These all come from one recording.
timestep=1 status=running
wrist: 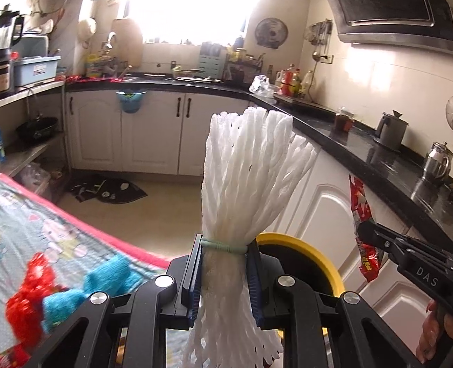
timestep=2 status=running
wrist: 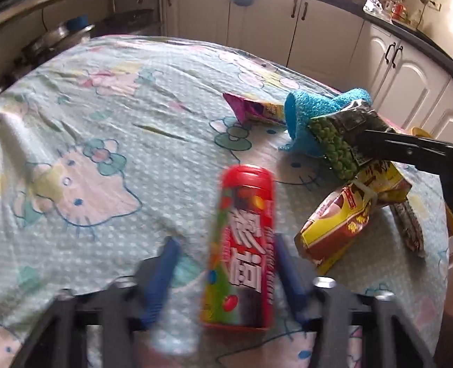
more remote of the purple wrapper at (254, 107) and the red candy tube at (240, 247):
The purple wrapper
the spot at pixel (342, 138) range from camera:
0.4 feet
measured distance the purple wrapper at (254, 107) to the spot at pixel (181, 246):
0.4 feet
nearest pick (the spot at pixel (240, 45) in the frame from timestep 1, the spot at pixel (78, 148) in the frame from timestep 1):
The spot at pixel (78, 148) in the frame from timestep 1
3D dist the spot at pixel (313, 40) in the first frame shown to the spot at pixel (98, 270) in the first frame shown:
6.6 feet
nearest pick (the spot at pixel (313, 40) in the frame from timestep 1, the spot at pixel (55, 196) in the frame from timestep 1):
The spot at pixel (55, 196) in the frame from timestep 1
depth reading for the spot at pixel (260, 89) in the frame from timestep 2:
0.8 feet
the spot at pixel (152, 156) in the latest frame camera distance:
0.5 feet
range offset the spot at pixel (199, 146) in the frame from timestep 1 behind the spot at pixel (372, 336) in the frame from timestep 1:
4.6 feet
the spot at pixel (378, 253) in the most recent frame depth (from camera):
0.4 feet
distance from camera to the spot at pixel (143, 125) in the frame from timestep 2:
0.6 feet
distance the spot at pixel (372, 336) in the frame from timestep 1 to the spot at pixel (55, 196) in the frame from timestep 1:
5.1 feet
